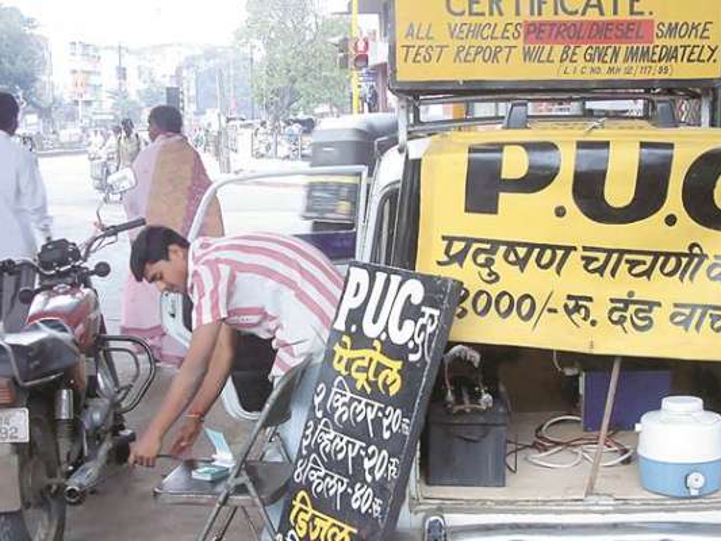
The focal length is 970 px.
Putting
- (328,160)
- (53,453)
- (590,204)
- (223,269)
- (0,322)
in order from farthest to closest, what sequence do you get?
1. (328,160)
2. (0,322)
3. (53,453)
4. (223,269)
5. (590,204)

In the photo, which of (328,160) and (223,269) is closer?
(223,269)

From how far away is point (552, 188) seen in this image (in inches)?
114

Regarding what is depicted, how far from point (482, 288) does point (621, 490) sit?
818 millimetres

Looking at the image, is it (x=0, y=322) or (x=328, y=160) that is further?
(x=328, y=160)

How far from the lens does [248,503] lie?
3.12 m

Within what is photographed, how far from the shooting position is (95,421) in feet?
14.2

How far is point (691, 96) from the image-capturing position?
12.5 feet

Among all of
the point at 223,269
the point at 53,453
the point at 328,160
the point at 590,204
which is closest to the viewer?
the point at 590,204

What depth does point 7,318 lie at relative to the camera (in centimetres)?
528

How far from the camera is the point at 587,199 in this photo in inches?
114

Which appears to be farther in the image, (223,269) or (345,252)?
(345,252)

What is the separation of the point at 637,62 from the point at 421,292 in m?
1.39

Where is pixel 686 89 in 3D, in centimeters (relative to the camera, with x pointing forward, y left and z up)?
(380, -127, 71)

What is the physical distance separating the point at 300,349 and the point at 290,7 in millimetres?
34605

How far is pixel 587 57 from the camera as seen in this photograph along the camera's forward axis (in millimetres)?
3561

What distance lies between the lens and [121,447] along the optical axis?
189 inches

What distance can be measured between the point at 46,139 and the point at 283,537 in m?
54.5

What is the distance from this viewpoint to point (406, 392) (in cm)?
281

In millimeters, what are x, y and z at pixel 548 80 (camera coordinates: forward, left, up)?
(3551, -688, 695)

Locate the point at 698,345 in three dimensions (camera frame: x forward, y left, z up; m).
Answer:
(2.87, -1.00, -0.22)

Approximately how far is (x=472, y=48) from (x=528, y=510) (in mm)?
1623

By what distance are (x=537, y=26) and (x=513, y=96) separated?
28 cm
